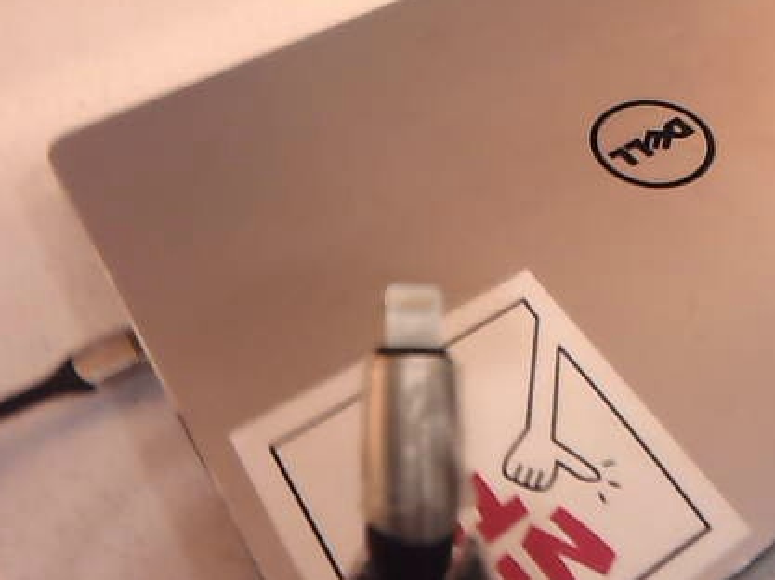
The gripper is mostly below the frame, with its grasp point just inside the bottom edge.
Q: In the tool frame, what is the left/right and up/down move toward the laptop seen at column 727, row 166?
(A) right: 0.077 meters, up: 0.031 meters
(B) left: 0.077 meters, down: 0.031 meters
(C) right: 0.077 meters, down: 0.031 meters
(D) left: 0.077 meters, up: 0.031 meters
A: C
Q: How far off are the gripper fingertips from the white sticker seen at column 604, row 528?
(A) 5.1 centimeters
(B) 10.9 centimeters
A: B
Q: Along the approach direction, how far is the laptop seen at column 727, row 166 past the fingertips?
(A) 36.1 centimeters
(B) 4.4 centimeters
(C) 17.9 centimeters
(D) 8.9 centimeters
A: C
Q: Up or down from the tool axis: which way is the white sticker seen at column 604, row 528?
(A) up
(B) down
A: B
